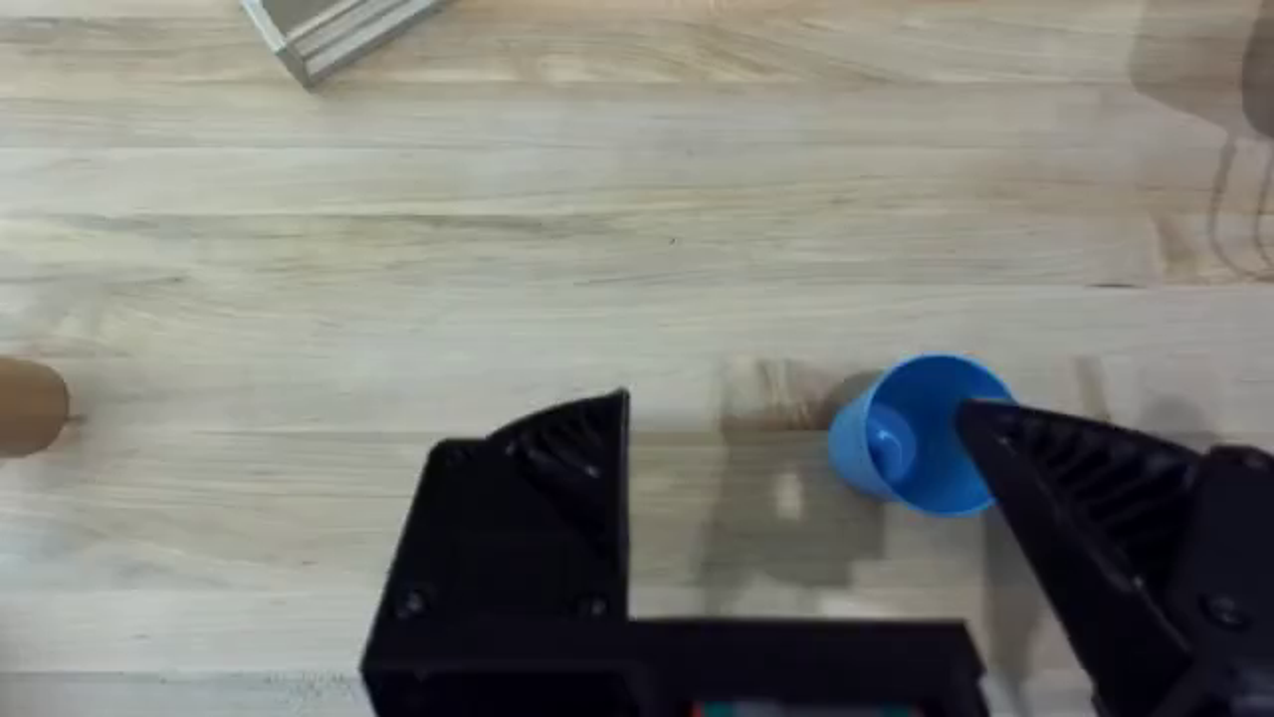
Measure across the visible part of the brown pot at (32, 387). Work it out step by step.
True size ≈ 5.3 cm
Edges: (34, 363), (34, 451)
Apparent size = 451 − 363 = 88 px
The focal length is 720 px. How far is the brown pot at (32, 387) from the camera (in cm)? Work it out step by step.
Depth = focal length × true size ÷ apparent size = 720 × 5.3 ÷ 88 = 43.4 cm
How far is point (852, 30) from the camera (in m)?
0.494
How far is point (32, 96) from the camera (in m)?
0.501
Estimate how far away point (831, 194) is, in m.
0.473
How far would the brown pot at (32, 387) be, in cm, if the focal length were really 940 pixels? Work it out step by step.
Depth = focal length × true size ÷ apparent size = 940 × 5.3 ÷ 88 = 56.6 cm
